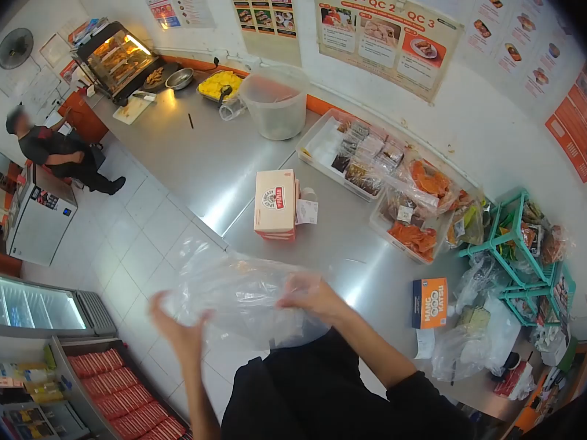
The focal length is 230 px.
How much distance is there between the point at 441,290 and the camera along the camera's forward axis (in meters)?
0.619

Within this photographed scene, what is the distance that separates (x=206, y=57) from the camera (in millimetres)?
933

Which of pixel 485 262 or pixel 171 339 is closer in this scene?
pixel 171 339

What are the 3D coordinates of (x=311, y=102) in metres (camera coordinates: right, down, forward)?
(0.087, -0.537, 0.927)

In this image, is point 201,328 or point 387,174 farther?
point 387,174

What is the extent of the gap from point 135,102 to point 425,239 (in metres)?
1.799

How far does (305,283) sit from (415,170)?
2.078ft

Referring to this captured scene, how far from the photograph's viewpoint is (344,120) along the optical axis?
2.877ft

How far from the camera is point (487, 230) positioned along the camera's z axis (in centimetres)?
59.1

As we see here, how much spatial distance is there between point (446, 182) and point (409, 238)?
10.81 inches

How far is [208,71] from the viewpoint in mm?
1074

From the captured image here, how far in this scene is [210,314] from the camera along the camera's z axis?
0.372 m

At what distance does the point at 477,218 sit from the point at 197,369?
845mm

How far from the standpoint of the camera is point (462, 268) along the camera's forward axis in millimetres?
679

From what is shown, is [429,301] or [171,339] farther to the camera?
[429,301]

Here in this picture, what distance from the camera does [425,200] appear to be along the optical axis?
0.705 meters

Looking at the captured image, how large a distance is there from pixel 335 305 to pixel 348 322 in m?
0.040

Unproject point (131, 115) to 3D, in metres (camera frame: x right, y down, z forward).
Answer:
(-1.043, -0.689, 1.068)

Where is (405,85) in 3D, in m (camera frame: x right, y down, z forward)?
(0.352, -0.411, 0.542)

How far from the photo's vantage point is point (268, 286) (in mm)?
389

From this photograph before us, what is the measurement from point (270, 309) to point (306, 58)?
837 mm
